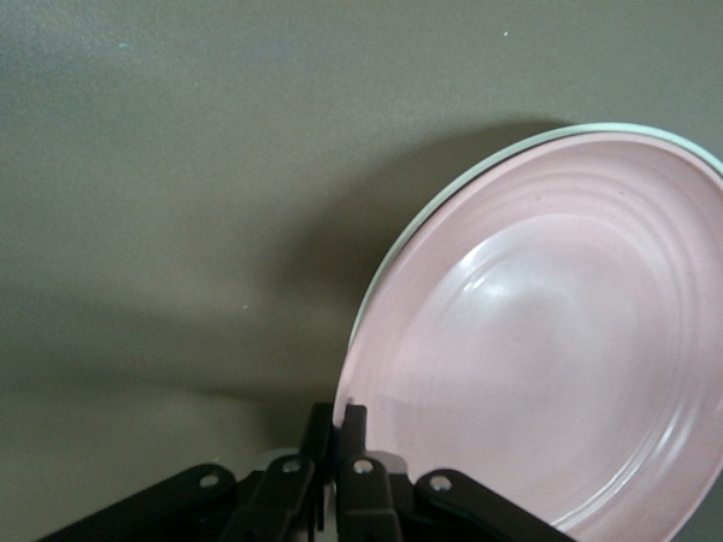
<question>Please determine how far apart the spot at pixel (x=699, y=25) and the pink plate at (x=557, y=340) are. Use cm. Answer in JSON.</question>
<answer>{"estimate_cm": 13.9}</answer>
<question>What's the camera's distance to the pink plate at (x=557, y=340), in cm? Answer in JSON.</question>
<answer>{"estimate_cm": 19.4}</answer>
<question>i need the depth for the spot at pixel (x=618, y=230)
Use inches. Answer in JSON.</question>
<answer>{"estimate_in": 7.0}</answer>
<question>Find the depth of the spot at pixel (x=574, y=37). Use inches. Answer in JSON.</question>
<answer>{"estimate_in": 6.9}</answer>
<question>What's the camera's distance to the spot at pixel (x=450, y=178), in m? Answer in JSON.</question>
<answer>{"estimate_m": 0.180}</answer>
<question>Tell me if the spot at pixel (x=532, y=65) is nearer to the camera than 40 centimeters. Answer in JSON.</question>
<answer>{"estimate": true}</answer>
